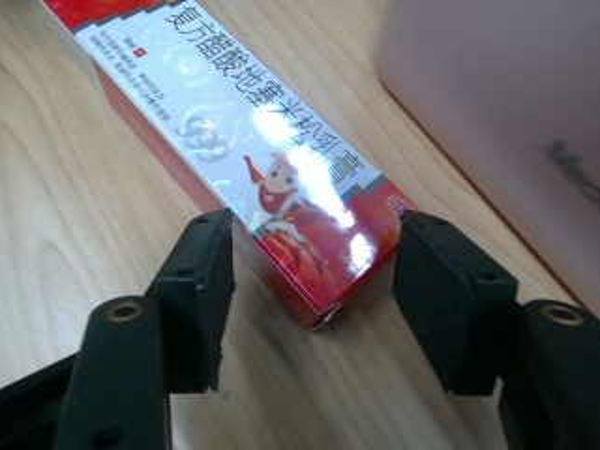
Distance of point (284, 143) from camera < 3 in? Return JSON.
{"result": false}
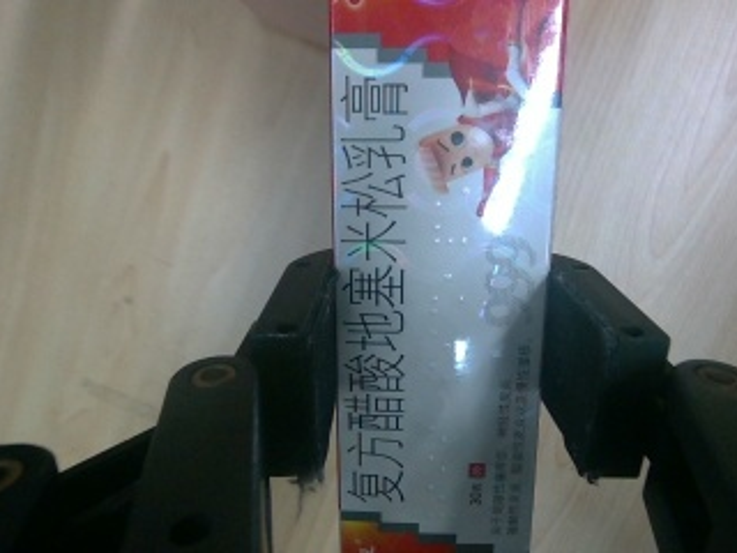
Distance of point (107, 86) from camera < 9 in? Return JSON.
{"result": false}
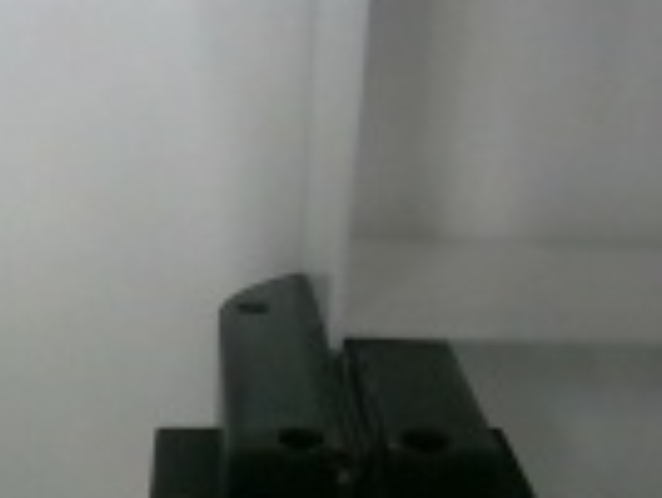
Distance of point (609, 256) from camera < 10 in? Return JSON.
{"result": true}
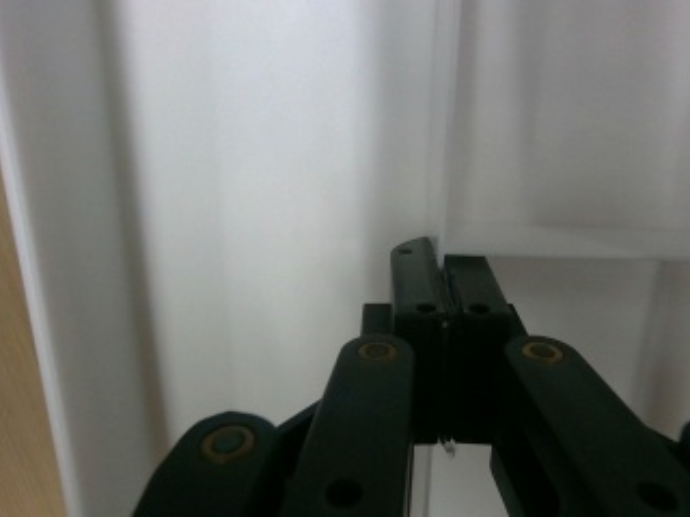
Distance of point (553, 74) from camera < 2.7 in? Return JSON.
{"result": false}
